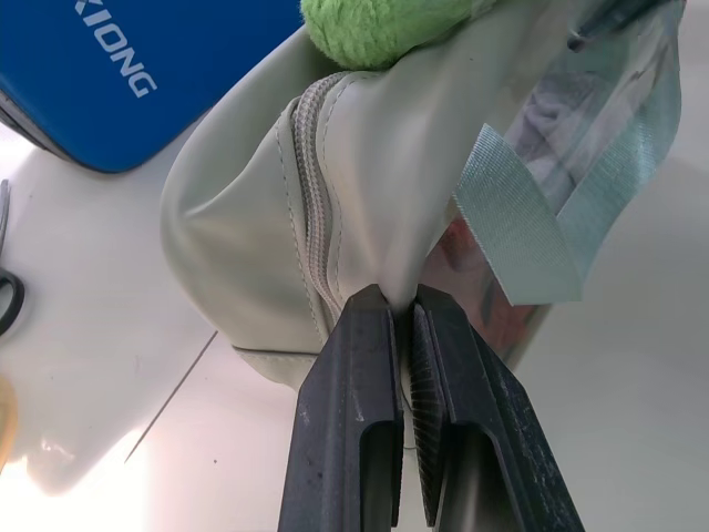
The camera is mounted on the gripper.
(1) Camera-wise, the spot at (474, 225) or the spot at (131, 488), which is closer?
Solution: Of the spot at (474, 225) and the spot at (131, 488), the one in front from the camera's view is the spot at (474, 225).
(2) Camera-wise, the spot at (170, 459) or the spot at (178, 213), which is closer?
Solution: Of the spot at (170, 459) and the spot at (178, 213), the one in front from the camera's view is the spot at (178, 213).
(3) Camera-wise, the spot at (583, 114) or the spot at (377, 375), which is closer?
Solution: Of the spot at (583, 114) and the spot at (377, 375), the one in front from the camera's view is the spot at (377, 375).
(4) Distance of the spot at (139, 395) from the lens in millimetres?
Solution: The spot at (139, 395) sits 240 millimetres from the camera.
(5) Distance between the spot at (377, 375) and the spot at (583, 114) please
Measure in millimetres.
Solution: Between the spot at (377, 375) and the spot at (583, 114), the distance is 153 millimetres.
